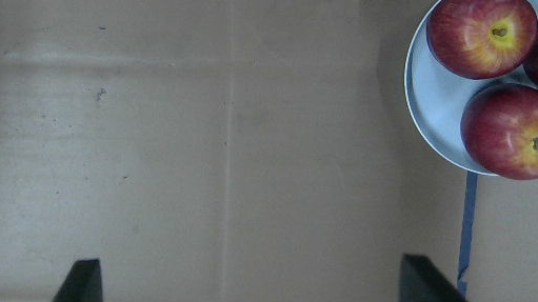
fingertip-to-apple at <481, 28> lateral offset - Right by 19.7 cm
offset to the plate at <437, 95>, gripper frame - Right by 19.4 cm, then up by 2.9 cm, then forward by 29.0 cm
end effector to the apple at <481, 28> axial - 22.6 cm
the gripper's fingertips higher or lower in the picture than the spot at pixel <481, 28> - Lower
